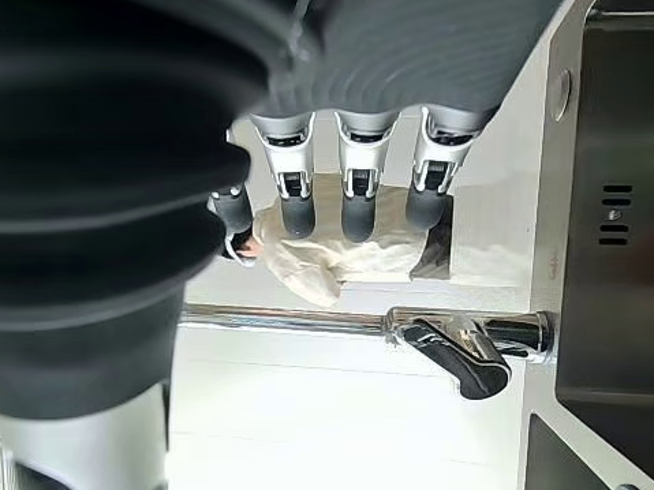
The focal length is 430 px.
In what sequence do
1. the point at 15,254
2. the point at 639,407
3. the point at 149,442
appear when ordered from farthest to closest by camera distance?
the point at 639,407
the point at 149,442
the point at 15,254

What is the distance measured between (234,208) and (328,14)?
165 mm

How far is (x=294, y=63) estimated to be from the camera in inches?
2.89

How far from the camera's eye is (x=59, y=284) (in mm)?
52

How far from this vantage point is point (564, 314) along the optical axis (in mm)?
348

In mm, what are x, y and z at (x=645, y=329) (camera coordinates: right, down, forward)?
(246, 66, 335)

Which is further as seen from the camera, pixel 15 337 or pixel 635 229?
pixel 635 229

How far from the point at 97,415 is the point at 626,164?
391 mm

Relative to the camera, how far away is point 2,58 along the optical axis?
43mm

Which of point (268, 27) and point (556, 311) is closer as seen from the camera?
point (268, 27)

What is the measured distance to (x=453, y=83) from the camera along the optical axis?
88 mm

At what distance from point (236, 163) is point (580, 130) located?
0.355m

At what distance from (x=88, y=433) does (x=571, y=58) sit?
0.417 metres

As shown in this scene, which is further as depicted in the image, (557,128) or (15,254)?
(557,128)

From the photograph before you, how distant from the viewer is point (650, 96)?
1.102ft

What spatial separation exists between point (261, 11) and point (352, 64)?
2.2 cm

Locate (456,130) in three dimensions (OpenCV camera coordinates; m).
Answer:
(0.038, -0.033, 0.131)

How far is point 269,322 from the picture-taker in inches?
16.30

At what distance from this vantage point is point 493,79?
89 mm

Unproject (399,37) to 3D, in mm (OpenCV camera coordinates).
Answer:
(12, -33, 74)

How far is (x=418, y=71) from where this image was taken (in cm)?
8.3

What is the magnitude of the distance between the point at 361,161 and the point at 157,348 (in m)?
0.109

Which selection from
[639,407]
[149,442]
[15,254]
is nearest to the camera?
[15,254]
